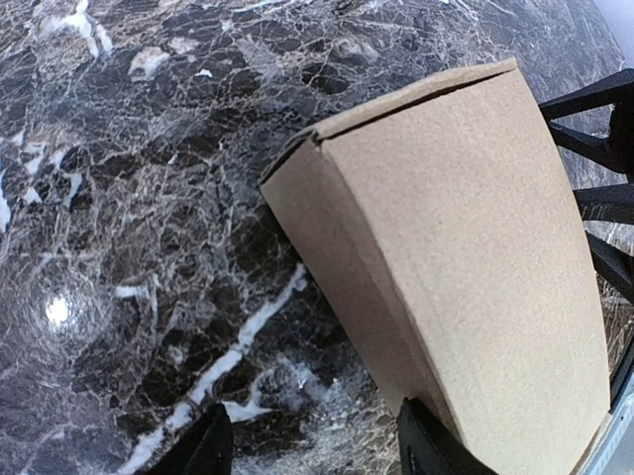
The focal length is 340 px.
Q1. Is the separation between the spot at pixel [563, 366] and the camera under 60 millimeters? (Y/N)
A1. N

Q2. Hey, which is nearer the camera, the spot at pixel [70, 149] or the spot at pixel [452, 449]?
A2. the spot at pixel [452, 449]

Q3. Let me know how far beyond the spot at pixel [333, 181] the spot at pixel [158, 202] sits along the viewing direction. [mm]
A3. 33 millimeters

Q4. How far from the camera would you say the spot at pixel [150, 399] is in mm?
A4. 97 millimeters

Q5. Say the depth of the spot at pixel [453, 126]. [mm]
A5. 78 millimeters

